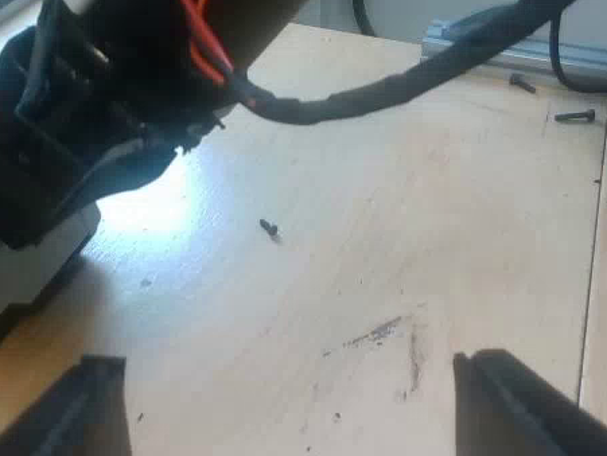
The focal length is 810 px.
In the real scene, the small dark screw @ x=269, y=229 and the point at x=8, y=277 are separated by 14.8 centimeters, point to point.
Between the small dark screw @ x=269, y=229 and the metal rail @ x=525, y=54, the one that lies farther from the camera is the metal rail.
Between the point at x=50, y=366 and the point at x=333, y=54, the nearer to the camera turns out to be the point at x=50, y=366.
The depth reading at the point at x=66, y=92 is 25.0 centimeters.
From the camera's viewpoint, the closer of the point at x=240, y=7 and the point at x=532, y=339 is the point at x=240, y=7.
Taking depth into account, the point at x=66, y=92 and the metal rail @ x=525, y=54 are 41.1 centimeters apart.
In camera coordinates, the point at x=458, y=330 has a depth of 40.1 centimeters.
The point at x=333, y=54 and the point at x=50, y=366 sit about 34.8 centimeters from each other.
